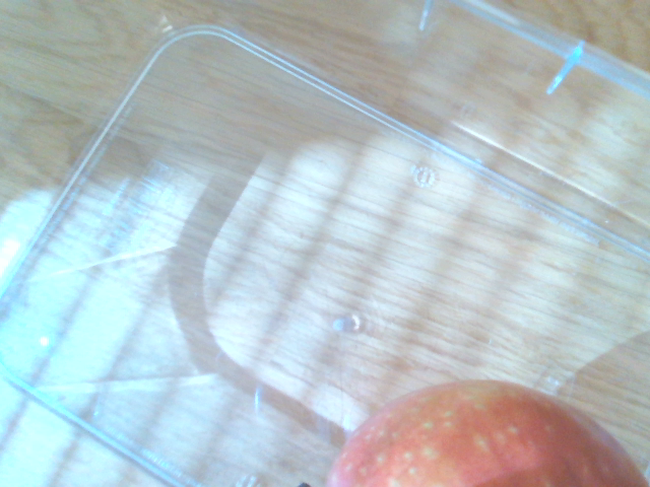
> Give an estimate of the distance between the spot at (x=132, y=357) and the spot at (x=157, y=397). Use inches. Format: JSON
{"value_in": 0.7}
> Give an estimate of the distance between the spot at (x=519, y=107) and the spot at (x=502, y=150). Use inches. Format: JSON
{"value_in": 0.7}
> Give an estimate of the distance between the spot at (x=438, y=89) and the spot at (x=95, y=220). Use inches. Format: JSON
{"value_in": 5.3}
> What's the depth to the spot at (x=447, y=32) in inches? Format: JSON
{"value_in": 9.0}
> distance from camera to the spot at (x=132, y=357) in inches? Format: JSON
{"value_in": 8.6}
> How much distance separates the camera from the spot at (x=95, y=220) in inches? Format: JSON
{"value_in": 8.9}
